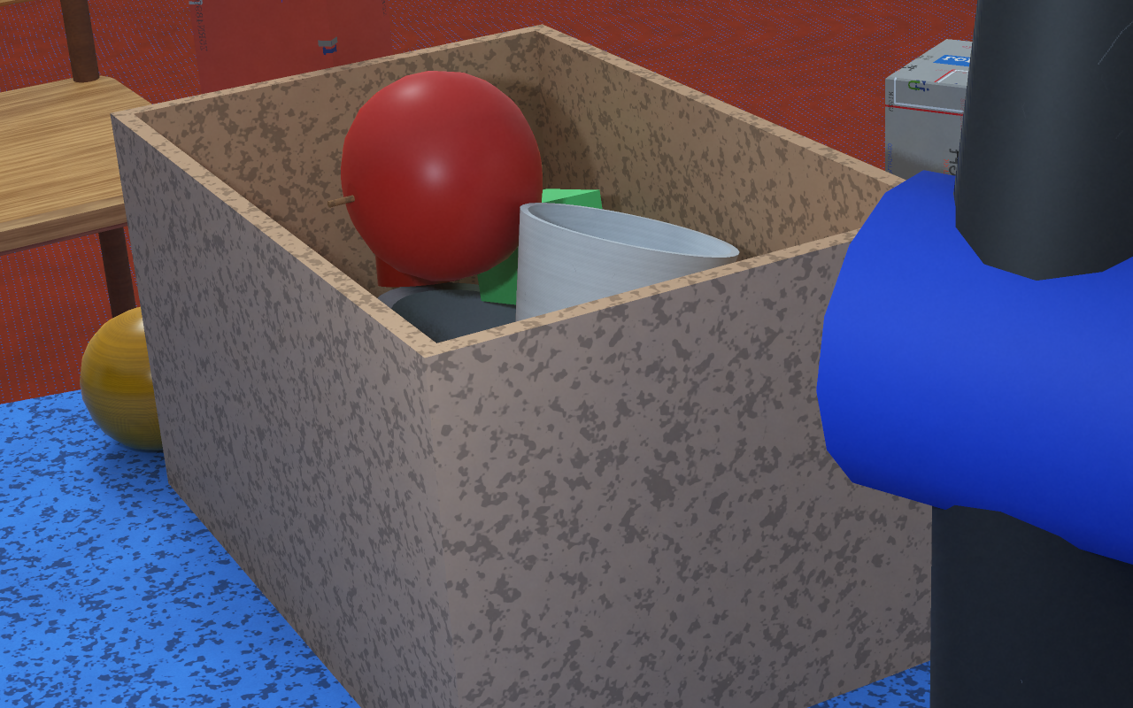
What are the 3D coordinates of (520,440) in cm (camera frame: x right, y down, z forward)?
(-1.4, 2.6, 63.2)

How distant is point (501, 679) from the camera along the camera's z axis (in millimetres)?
659

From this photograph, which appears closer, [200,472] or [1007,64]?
[1007,64]

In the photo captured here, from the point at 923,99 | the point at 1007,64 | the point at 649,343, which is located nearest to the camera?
the point at 1007,64

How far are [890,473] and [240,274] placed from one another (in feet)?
0.987

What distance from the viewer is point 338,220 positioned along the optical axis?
0.908 meters

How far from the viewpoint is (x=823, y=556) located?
0.710 meters

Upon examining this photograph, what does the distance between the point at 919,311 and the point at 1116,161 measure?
2.32 inches

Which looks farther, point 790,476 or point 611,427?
point 790,476

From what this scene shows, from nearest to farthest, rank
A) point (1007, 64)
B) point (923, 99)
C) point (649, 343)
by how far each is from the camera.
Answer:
point (1007, 64)
point (649, 343)
point (923, 99)

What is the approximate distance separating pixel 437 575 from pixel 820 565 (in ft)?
0.469

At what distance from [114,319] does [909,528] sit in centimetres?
39.3

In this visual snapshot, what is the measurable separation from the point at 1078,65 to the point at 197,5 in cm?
51.9

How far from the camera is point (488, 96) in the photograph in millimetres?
784

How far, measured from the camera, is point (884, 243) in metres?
0.517

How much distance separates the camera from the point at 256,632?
79.9 centimetres

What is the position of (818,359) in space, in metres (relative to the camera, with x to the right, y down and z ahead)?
(0.082, 0.002, 0.679)

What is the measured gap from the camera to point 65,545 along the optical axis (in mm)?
872

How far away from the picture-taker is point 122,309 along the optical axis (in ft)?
7.682

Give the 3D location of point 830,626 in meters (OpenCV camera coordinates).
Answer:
(0.091, 0.094, 0.722)

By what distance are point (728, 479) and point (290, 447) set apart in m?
0.165

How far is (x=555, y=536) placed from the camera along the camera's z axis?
0.651 m
